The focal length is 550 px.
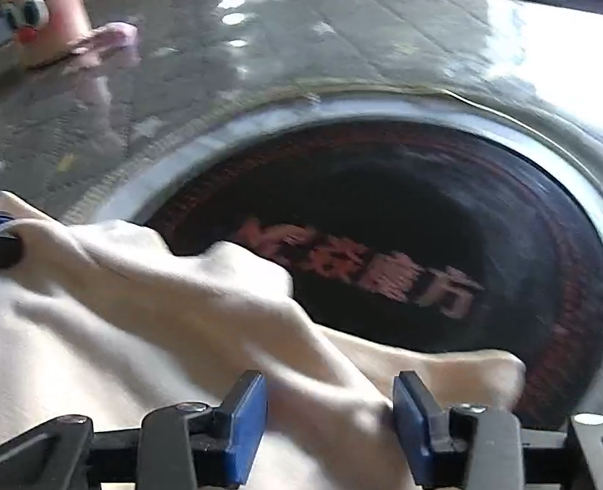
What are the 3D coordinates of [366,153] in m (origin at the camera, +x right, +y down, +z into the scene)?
(0.034, -0.048, 0.281)

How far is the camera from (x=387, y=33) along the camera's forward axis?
39.1 centimetres

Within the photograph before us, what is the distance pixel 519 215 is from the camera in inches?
9.09

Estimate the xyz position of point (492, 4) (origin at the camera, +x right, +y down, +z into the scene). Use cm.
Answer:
(16.2, -20.8, 41.6)

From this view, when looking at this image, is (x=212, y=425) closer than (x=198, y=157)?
Yes

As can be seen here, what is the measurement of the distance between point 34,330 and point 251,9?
1.278 ft

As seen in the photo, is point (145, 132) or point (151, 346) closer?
point (151, 346)

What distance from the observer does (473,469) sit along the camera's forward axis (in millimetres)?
71

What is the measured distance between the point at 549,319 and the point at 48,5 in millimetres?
495

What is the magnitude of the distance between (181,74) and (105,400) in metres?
0.29

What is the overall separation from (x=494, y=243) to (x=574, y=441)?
15.4 cm

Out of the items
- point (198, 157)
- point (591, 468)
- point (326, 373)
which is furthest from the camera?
point (198, 157)

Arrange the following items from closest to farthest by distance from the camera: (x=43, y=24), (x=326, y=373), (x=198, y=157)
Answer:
(x=326, y=373) < (x=198, y=157) < (x=43, y=24)

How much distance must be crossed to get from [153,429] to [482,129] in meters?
0.25

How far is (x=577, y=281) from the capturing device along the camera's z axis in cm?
19.8

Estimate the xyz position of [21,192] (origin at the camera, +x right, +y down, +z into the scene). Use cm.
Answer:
(-17.7, -3.4, 31.2)

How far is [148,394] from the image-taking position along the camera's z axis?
0.17m

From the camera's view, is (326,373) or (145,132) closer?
(326,373)

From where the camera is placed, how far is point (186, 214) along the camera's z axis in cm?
26.8

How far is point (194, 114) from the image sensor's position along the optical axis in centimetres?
34.1

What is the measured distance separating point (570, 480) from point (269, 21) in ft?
1.46

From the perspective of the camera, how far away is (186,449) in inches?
3.05

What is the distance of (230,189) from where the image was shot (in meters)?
0.28
